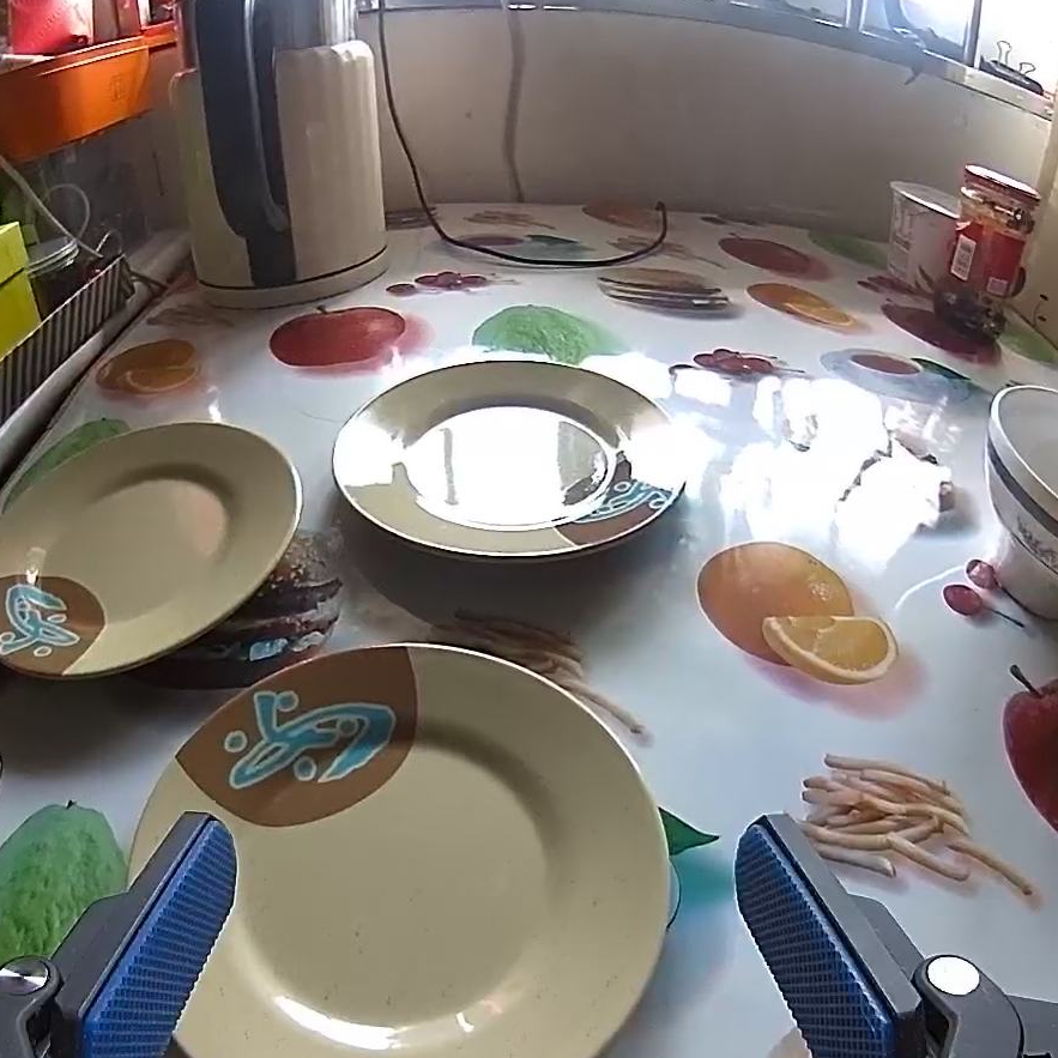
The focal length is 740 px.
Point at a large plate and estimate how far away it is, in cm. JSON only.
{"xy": [494, 458], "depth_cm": 31.9}
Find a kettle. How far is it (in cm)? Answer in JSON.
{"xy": [274, 30], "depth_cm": 32.2}
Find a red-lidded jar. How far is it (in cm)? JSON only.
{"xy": [999, 209], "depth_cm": 37.1}
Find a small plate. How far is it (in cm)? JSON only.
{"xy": [127, 550], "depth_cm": 27.9}
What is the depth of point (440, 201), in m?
0.630
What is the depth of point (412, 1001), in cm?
17.1
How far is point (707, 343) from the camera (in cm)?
40.7
